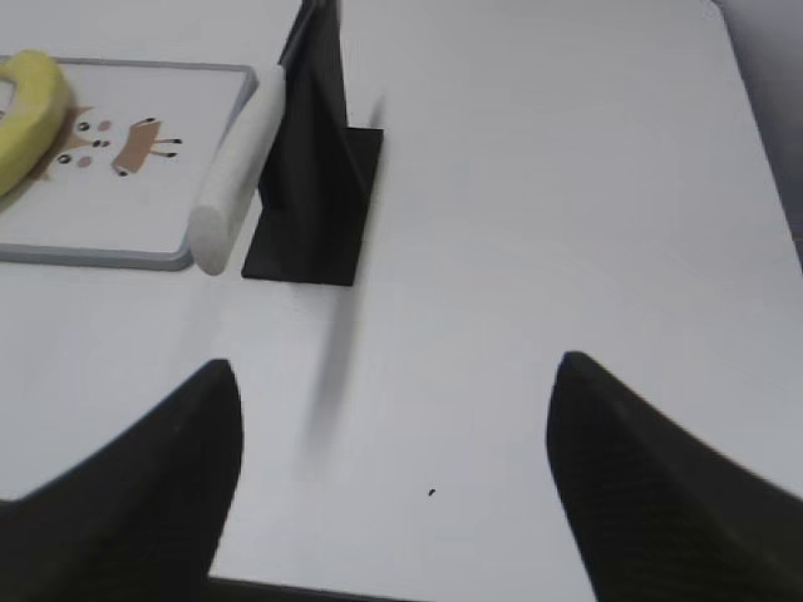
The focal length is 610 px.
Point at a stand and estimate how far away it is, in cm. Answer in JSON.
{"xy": [314, 163], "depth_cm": 40.8}
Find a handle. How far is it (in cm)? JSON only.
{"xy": [233, 177], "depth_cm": 28.4}
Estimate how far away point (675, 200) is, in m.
0.467
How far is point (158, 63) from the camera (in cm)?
56.5
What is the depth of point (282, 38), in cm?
58.9
